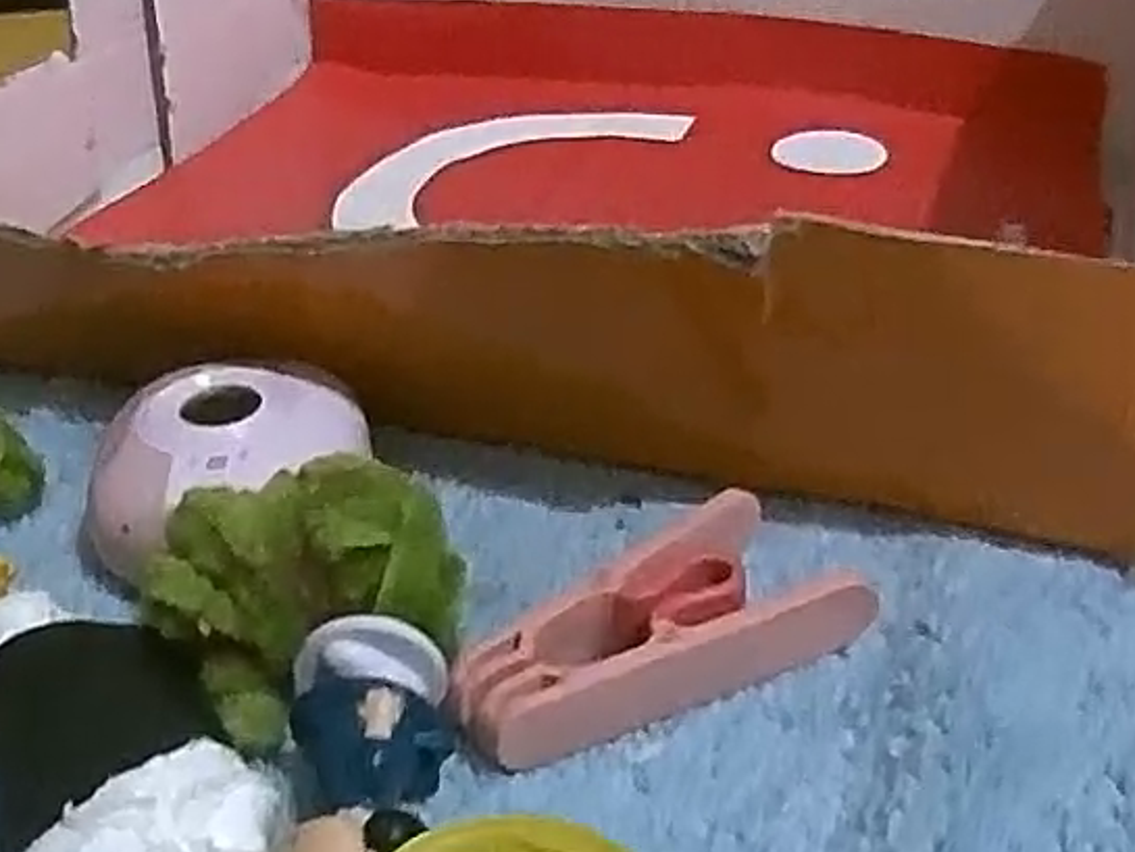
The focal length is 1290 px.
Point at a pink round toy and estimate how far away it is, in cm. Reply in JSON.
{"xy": [213, 423], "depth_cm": 21.4}
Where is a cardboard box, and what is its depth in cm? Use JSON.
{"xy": [1046, 396], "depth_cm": 18.0}
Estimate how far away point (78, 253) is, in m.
0.214
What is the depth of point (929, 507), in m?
0.206
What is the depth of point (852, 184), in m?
0.320
